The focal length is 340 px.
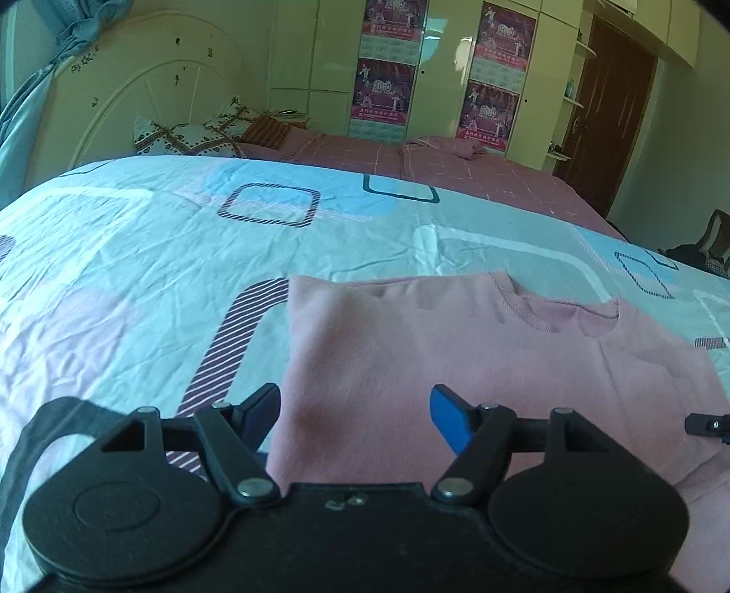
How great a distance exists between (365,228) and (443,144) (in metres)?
1.47

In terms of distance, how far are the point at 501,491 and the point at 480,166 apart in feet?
5.50

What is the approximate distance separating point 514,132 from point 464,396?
98.36 inches

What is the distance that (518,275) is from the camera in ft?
1.08

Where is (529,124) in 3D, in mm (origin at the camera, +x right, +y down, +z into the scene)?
(1240, -1336, 1972)

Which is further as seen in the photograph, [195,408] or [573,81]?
[573,81]

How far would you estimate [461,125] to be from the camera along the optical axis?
2052 millimetres

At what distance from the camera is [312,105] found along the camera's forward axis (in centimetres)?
204.1

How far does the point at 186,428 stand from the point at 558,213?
140.6 cm

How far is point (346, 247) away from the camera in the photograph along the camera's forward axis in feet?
1.05

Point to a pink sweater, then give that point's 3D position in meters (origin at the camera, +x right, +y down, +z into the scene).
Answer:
(456,356), at (0.068, 0.032, 0.224)

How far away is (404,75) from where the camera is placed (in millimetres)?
1862

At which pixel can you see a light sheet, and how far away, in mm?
(137, 274), 247 mm

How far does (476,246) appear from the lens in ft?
1.18

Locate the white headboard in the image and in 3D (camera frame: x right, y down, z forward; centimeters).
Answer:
(137,82), at (-69.6, -71.5, 72.1)

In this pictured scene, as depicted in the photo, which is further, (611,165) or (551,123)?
(611,165)

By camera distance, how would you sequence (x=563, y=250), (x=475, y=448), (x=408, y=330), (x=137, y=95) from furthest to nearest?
1. (x=137, y=95)
2. (x=563, y=250)
3. (x=408, y=330)
4. (x=475, y=448)

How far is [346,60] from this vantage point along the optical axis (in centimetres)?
181.8

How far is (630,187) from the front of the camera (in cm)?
244.2

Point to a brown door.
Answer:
[612,114]

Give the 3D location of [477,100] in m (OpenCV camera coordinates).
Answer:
(0.824, -1.437, 1.919)

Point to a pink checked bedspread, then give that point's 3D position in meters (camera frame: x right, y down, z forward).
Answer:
[456, 160], at (0.468, -0.702, 1.451)
